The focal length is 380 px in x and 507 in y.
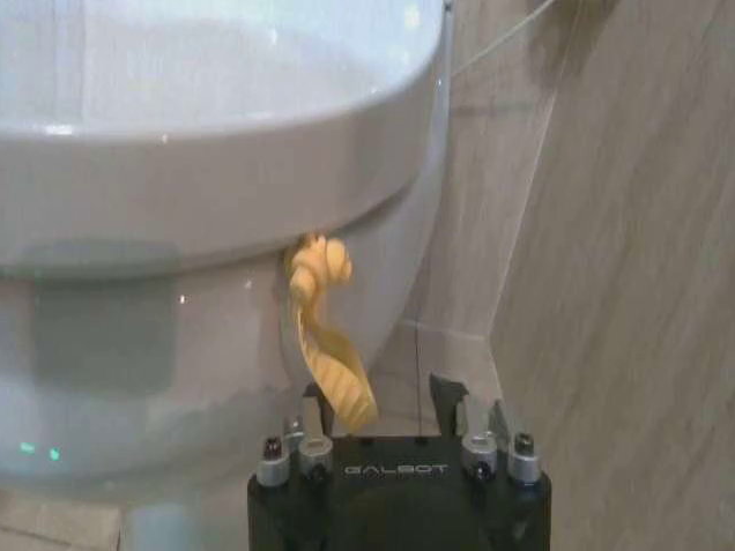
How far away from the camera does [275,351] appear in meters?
0.19

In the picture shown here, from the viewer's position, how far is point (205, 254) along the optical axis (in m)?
0.15

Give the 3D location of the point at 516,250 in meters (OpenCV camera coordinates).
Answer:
(0.339, -0.044, 0.851)

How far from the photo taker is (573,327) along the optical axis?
0.61 meters

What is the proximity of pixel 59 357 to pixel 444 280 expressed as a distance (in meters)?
0.81

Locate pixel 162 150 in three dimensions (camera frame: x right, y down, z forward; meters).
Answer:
(-0.072, -0.033, 0.132)

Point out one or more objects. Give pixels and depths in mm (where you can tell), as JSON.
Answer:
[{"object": "lid", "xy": [218, 127]}, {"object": "bowl", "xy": [148, 367], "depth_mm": 162}]

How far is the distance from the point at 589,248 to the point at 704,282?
8.48 inches

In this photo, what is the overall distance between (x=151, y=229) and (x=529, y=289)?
2.463 feet

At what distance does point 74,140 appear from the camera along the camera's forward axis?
12.1cm

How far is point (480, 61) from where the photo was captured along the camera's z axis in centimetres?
75.5

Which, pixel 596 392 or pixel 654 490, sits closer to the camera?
pixel 654 490

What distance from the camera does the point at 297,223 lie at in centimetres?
17.6

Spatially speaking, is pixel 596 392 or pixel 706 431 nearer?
pixel 706 431

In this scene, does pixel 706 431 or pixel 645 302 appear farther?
pixel 645 302

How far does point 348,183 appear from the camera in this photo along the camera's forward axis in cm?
19.4

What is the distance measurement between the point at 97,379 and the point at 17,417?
3.2cm

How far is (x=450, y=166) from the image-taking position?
0.82 meters
